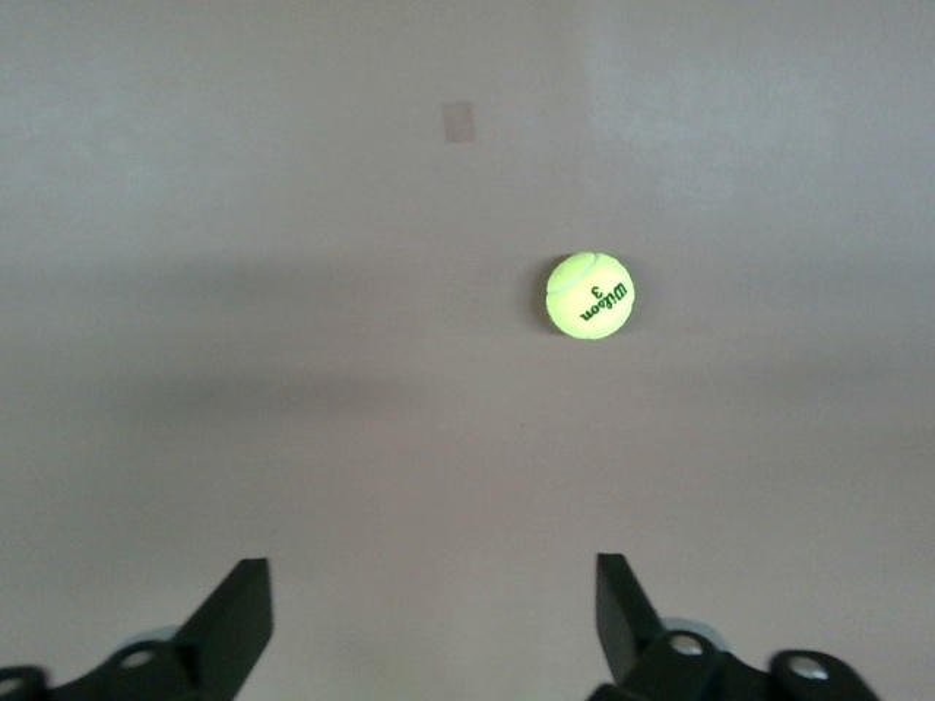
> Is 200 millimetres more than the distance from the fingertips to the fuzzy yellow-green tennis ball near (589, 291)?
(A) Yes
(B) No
B
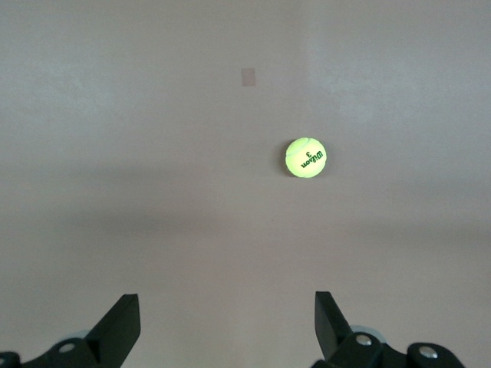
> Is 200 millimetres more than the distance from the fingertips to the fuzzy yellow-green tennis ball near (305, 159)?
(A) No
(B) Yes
A
